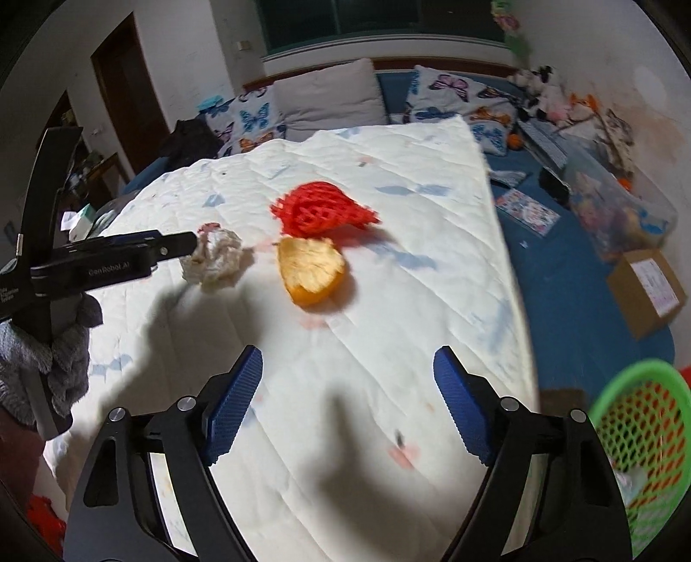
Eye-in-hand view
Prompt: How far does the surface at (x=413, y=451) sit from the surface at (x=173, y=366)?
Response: 19.5 cm

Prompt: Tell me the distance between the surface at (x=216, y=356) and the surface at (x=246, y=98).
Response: 168.1 cm

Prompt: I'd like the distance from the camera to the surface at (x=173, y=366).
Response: 18.2 cm

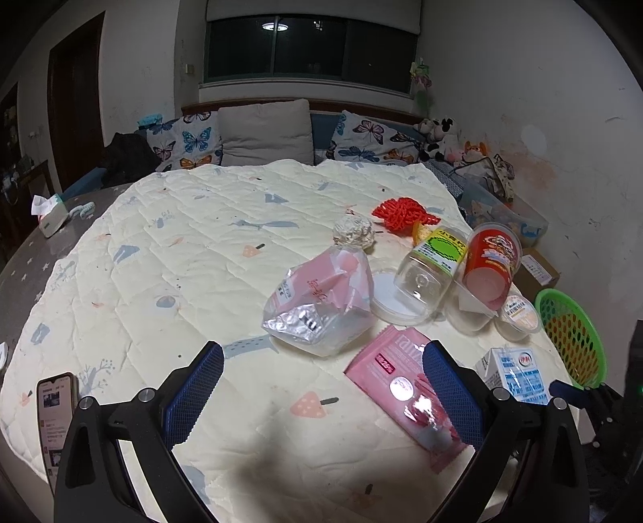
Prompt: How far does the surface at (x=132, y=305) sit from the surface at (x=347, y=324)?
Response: 24.5 cm

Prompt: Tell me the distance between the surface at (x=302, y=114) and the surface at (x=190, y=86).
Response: 117.8 cm

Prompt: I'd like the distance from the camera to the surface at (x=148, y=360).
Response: 18.4 cm

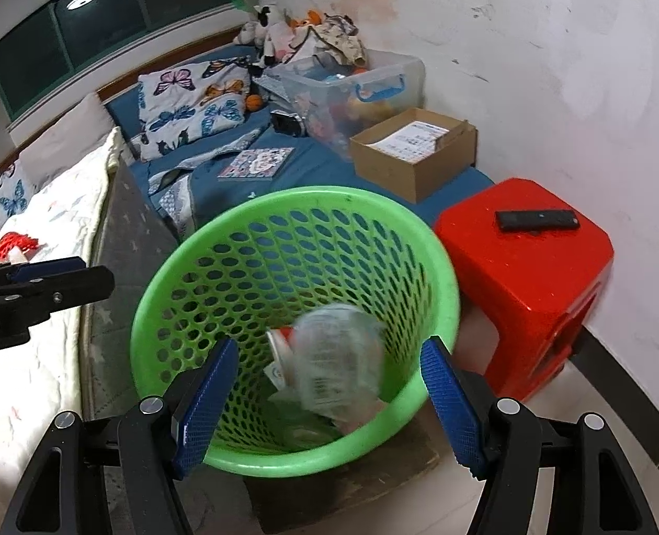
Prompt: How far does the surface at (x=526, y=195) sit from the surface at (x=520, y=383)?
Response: 35.2 cm

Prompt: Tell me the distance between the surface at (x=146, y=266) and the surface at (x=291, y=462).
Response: 41.4 cm

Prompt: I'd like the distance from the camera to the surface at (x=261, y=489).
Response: 34.2 cm

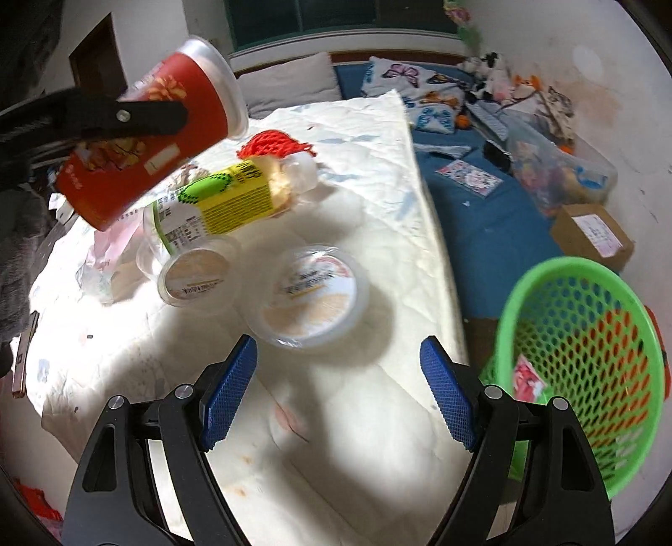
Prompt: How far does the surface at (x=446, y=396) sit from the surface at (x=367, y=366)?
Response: 6.5 cm

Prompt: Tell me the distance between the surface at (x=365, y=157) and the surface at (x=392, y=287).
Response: 20.2 cm

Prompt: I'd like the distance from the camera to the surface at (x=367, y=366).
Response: 14.0 cm

